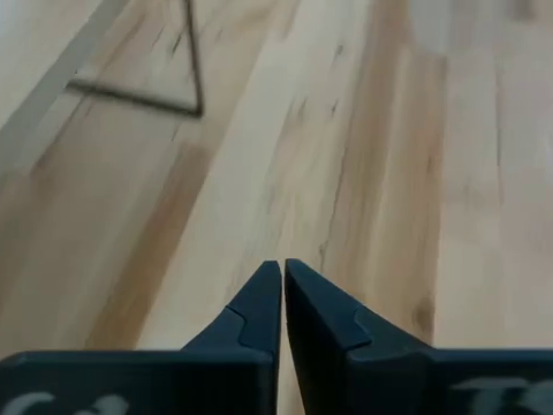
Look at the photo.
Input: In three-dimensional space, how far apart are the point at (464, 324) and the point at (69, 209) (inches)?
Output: 11.2 inches
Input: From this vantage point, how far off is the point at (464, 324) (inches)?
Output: 9.8 inches
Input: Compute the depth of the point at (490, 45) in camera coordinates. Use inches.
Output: 15.4 inches
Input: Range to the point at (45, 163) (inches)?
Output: 11.1 inches
